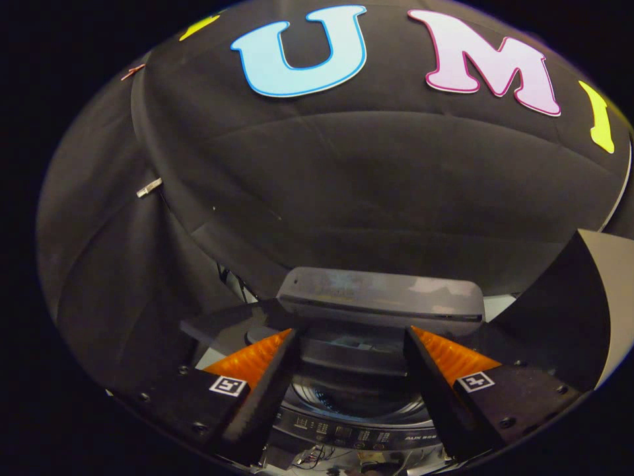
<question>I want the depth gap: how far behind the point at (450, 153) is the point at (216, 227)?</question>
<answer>Approx. 43.4 centimeters.</answer>
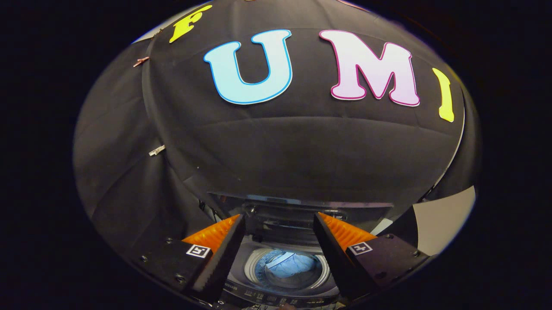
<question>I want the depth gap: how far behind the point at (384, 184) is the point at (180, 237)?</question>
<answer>Approx. 30.1 centimeters.</answer>
